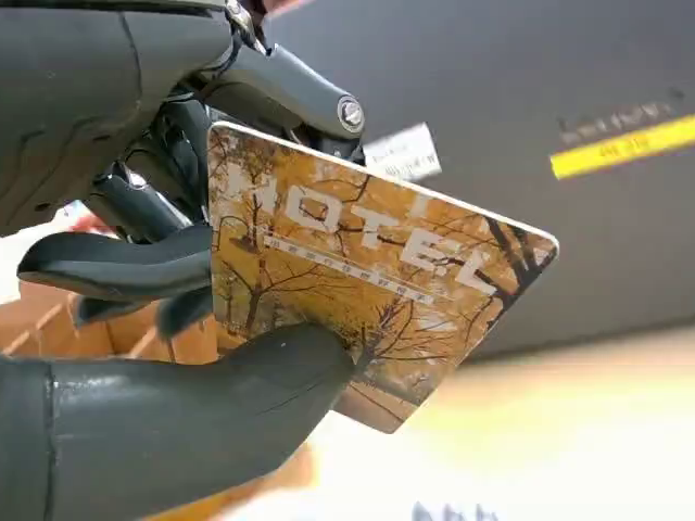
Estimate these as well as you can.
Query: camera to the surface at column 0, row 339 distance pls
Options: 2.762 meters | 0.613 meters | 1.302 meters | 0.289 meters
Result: 0.289 meters
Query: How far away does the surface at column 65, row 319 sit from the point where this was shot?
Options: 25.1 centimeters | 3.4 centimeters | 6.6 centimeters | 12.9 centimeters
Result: 25.1 centimeters
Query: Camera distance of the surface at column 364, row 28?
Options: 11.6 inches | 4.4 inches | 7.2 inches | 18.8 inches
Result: 11.6 inches
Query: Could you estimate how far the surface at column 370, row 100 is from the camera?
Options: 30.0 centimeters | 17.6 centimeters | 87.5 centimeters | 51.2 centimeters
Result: 30.0 centimeters
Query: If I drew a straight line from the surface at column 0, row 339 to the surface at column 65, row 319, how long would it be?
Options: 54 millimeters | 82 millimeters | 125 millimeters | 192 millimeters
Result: 82 millimeters
